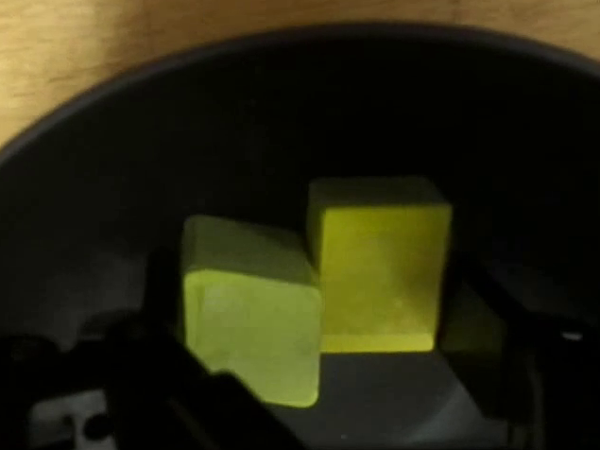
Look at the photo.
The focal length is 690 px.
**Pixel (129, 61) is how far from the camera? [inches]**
Approx. 6.1 in

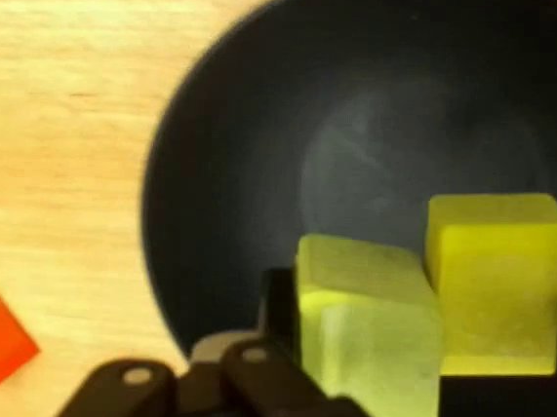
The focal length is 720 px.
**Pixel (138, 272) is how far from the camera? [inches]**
Approx. 12.4 in

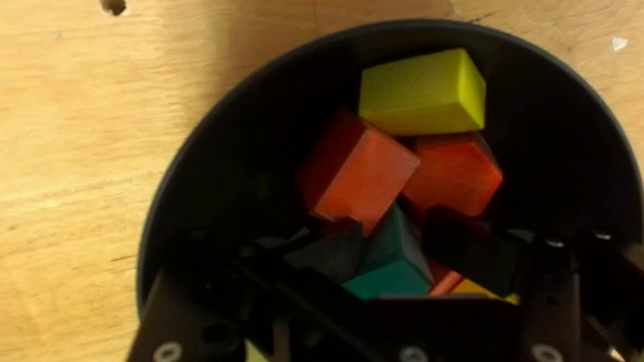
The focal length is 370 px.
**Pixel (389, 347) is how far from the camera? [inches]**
Approx. 2.7 in

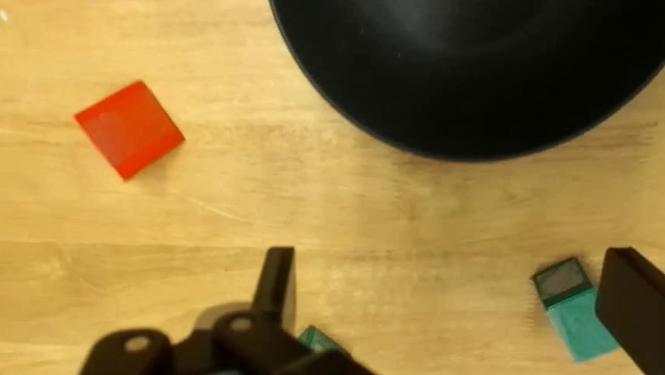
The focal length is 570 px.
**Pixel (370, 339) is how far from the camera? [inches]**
Approx. 13.9 in

